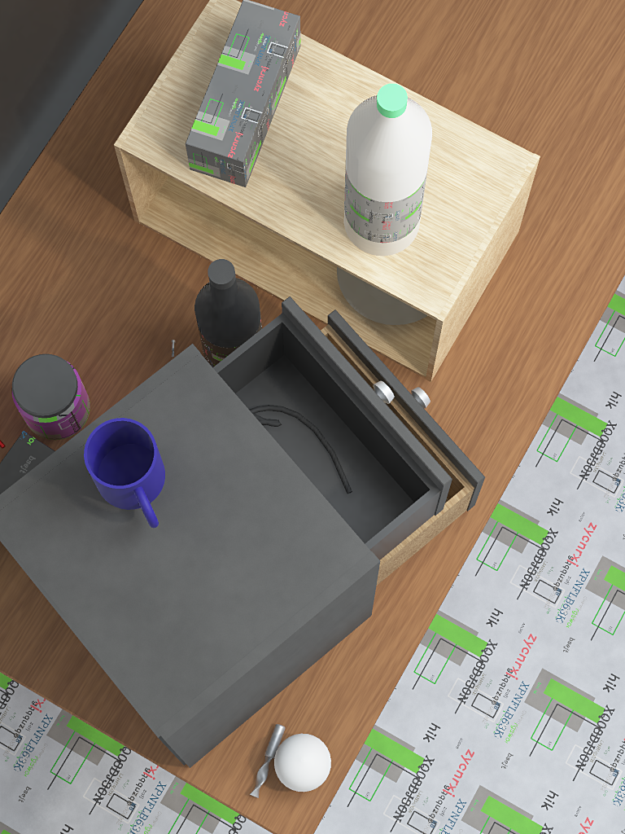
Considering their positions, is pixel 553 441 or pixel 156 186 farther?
pixel 553 441

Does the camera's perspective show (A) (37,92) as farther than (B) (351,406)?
Yes

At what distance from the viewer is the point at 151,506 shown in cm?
177.4

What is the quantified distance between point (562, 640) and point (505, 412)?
0.812m

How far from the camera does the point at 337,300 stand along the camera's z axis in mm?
2183

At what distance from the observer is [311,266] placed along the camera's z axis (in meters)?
2.197

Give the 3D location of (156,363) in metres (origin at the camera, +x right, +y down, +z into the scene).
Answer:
(-0.198, -0.068, 2.170)

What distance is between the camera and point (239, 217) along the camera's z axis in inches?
87.25

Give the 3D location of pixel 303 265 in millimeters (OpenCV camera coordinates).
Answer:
(-11, -195, 2197)

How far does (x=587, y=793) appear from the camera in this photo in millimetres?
2776

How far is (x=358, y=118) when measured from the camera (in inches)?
68.20

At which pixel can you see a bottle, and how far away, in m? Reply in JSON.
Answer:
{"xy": [225, 312], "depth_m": 1.949}

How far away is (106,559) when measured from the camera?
175.9 centimetres

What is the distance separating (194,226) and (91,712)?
2.081 feet

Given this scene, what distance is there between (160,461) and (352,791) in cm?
120.8

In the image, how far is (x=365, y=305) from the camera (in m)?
2.168

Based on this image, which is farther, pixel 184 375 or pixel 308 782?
pixel 308 782

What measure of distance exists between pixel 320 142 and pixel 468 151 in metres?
0.174
